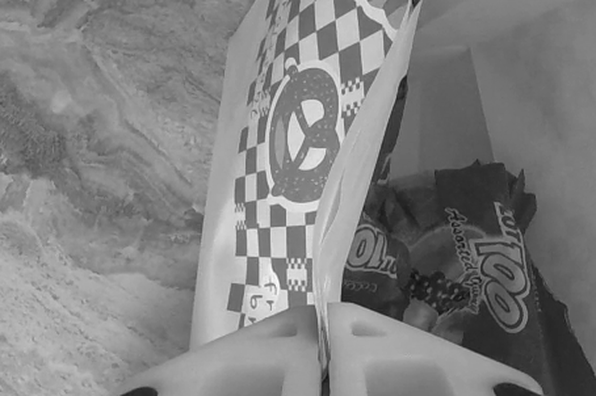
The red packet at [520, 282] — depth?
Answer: 25.4 centimeters.
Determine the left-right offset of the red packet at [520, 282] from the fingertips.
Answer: Right 10.0 centimeters.
